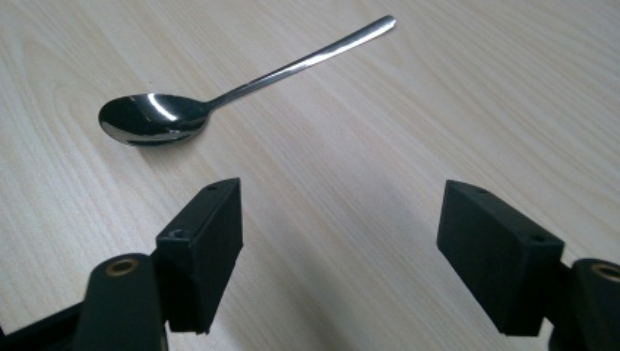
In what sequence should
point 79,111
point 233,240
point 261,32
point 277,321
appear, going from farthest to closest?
point 261,32, point 79,111, point 277,321, point 233,240

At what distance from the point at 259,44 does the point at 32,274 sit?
0.165 m

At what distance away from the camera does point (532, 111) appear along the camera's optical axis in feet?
0.641

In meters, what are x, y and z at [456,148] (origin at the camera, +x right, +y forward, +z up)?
(0.084, 0.181, 0.015)

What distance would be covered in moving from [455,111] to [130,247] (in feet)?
0.624

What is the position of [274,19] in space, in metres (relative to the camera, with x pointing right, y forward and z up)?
(-0.023, 0.205, 0.101)

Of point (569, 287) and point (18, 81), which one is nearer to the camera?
point (569, 287)

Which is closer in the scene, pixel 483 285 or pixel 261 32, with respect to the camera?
pixel 483 285

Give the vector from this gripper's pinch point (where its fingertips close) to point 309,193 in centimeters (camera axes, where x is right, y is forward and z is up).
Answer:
(-0.9, 5.1, -0.3)

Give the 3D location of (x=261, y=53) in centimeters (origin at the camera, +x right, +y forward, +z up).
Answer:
(-3.0, 19.4, 7.5)

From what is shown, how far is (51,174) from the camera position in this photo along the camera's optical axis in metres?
0.156

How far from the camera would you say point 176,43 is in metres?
0.192

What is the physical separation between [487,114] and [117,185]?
0.210 m

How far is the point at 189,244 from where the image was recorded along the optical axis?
0.214ft

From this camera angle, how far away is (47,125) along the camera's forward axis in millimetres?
165

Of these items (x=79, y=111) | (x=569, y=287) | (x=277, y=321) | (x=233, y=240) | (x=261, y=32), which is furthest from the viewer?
(x=261, y=32)

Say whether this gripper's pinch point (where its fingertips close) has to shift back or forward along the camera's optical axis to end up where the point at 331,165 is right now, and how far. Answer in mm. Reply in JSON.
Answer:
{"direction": "forward", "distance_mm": 58}

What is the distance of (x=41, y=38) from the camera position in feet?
0.606

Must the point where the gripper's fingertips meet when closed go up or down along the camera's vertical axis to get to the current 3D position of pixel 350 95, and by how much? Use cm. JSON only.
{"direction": "up", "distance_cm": 5.4}

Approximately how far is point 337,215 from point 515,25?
19.2 centimetres

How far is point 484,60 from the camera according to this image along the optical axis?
8.16 inches

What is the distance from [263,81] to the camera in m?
0.187

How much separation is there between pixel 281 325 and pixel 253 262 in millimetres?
30

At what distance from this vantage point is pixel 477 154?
0.592ft

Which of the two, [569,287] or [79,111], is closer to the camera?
[569,287]

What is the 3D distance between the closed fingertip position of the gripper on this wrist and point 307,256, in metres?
0.052

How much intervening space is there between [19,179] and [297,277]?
0.143 metres
